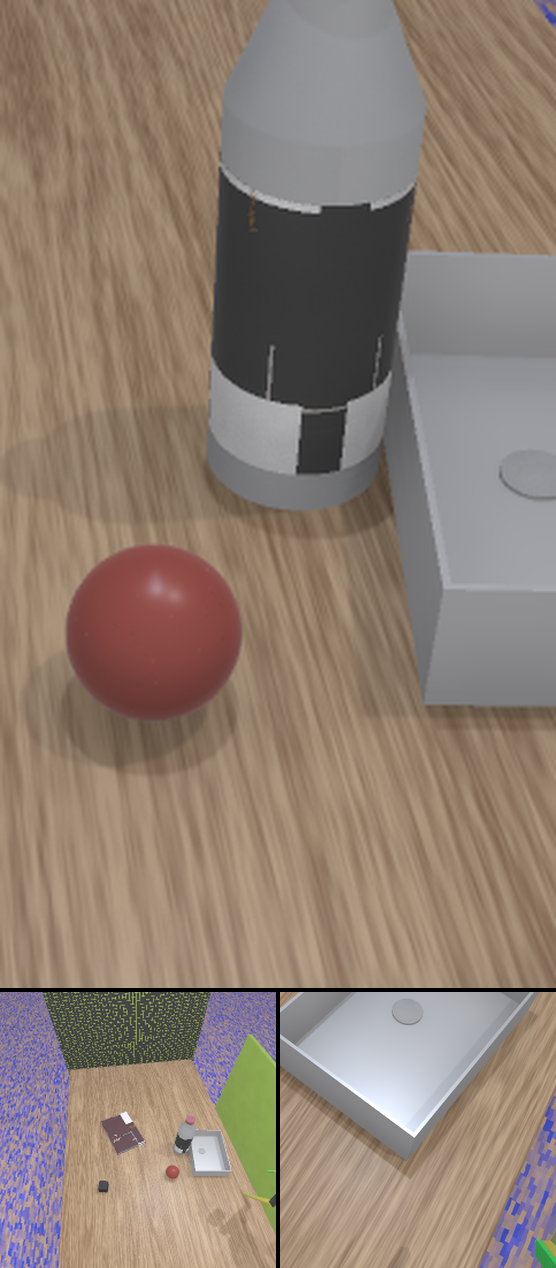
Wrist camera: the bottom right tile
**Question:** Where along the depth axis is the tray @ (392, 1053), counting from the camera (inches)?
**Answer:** 12.5

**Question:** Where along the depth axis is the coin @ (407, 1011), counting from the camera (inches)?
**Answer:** 13.1

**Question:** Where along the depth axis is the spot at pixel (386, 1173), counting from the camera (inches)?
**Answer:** 11.1

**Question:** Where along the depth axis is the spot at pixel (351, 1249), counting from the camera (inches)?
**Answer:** 10.3

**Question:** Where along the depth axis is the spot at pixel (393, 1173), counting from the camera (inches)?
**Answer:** 11.2

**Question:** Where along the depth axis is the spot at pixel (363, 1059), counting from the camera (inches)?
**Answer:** 12.3

